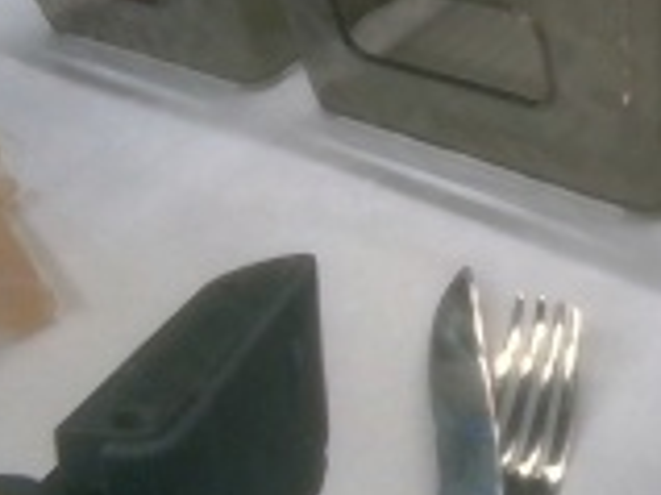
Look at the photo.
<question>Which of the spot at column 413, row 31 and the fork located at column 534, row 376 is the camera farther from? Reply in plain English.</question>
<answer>My answer is the spot at column 413, row 31.</answer>
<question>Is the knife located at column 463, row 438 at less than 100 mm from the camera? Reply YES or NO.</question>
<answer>NO</answer>
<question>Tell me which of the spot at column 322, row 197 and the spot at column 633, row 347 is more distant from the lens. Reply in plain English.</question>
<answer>I think the spot at column 322, row 197.</answer>
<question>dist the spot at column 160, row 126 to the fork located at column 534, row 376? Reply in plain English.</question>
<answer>Looks like 197 mm.</answer>
